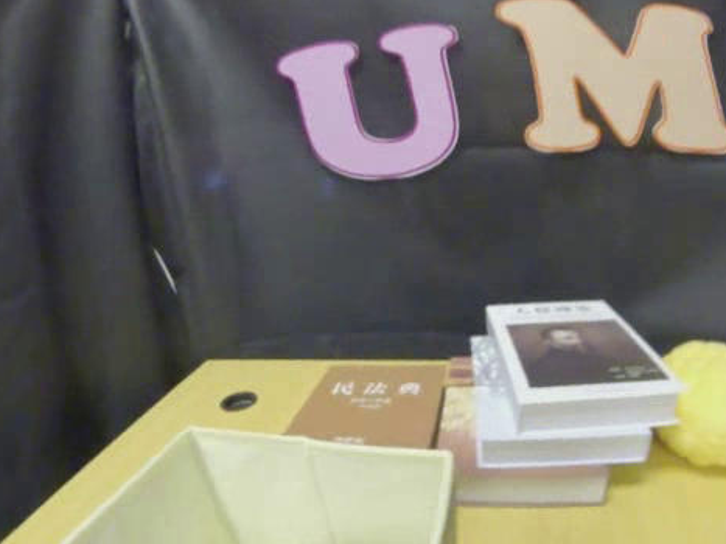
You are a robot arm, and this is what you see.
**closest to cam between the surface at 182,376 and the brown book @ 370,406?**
the brown book @ 370,406

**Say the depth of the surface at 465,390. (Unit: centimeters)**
57.3 cm

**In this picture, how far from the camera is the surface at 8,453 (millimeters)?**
607 mm

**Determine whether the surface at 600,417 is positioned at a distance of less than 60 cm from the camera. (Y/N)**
Y

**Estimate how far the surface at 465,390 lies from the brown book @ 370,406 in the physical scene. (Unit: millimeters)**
114 mm

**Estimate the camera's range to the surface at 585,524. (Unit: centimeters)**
37.1 cm

